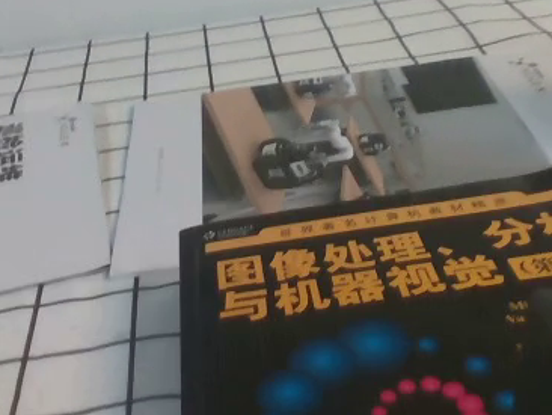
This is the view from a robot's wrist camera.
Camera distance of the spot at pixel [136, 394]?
38.2 cm from the camera.
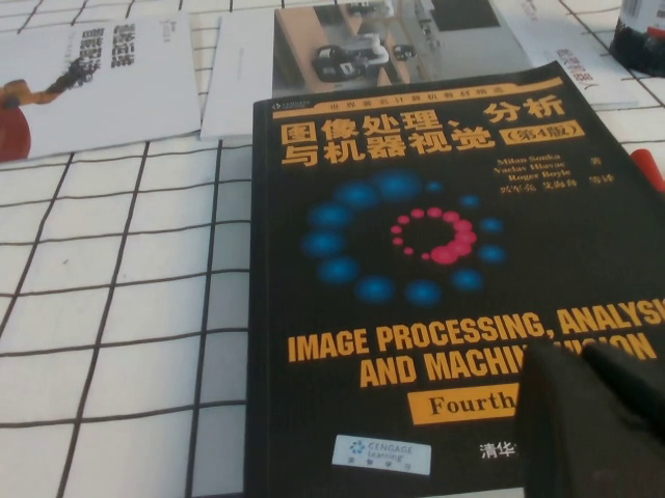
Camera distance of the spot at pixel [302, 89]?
46.6 cm from the camera.
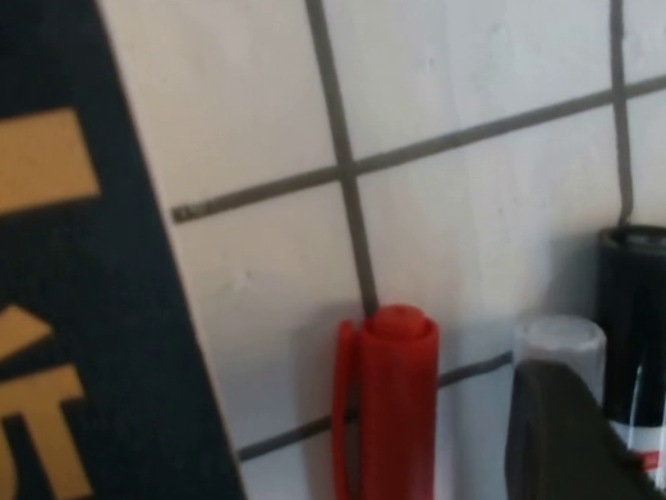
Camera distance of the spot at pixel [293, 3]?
11.0 cm from the camera.
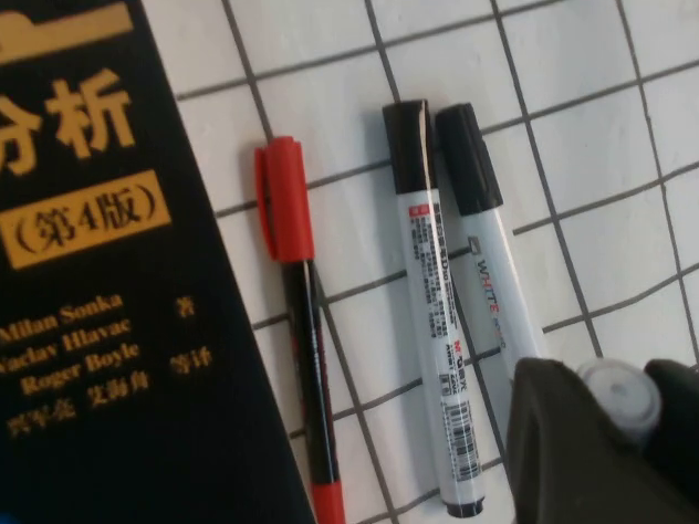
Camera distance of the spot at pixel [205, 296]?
19.1 cm from the camera.
